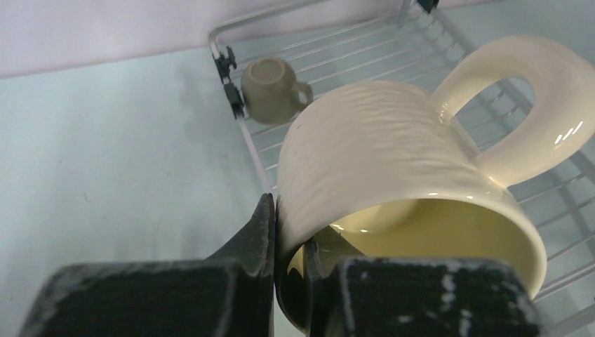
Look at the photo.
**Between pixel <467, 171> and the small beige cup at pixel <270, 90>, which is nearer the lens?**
Pixel <467, 171>.

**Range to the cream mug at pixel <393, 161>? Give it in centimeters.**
9.1 cm.

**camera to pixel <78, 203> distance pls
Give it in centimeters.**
36.7 cm.

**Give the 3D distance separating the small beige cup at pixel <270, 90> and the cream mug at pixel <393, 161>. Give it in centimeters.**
24.6 cm.

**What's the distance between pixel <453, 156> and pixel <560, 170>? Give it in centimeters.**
37.9 cm.

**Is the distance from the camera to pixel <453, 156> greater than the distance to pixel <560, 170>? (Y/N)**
N.

